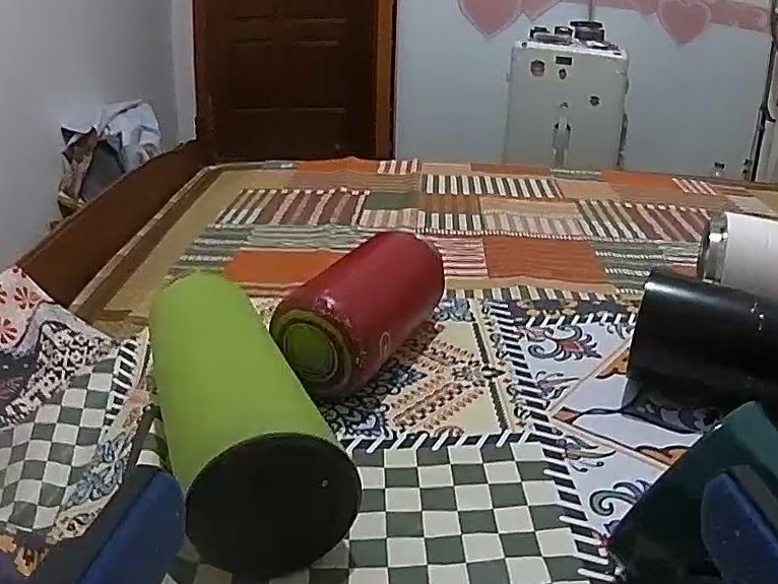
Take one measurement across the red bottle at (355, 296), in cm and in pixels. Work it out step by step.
True size ≈ 5.7 cm
Endpoints: (333, 263), (394, 354)
Apparent size = √((394 - 333)² + (354 - 263)²) = 110 px
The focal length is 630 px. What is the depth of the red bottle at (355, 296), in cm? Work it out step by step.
Depth = focal length · true size / apparent size = 630 · 5.7 / 110 = 32.6 cm
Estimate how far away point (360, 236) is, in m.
1.015
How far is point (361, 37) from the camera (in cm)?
257.1
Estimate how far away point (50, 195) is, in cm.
159.9
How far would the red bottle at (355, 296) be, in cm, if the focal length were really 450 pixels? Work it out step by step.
Depth = focal length · true size / apparent size = 450 · 5.7 / 110 = 23.3 cm
